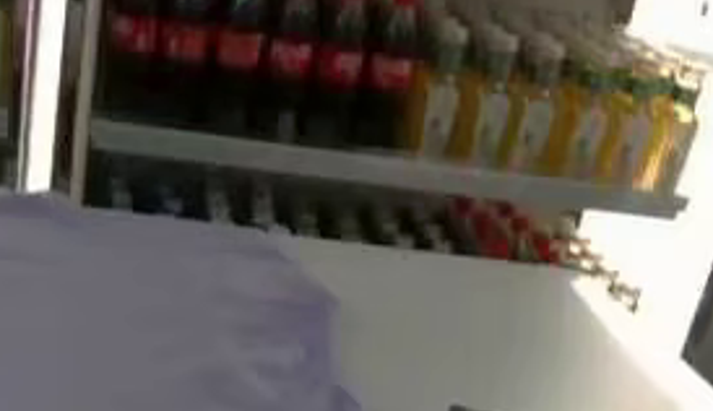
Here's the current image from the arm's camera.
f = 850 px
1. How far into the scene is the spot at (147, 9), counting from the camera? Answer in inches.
43.7 inches.
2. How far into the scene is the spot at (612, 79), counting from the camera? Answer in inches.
49.9 inches.
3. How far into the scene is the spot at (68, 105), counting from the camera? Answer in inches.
41.0 inches.
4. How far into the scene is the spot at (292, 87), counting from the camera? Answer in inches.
46.5 inches.
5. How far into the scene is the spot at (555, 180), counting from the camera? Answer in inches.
50.1 inches.
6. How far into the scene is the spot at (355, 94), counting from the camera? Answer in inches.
48.1 inches.
